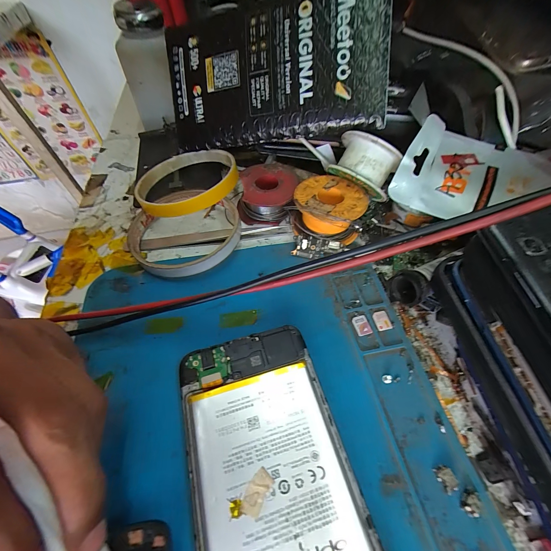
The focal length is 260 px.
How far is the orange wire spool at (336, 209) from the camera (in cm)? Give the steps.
Edges: (293, 200), (369, 200)
True span ~ 5.9 cm
Apparent span = 369 - 293 = 76 px
Distance from the camera = focal length * true span / apparent span = 260 * 5.9 / 76 = 20.2 cm
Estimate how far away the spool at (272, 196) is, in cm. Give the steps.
Edges: (276, 162), (276, 223)
True span ~ 5.0 cm
Apparent span = 223 - 162 = 61 px
Distance from the camera = focal length * true span / apparent span = 260 * 5.0 / 61 = 21.3 cm
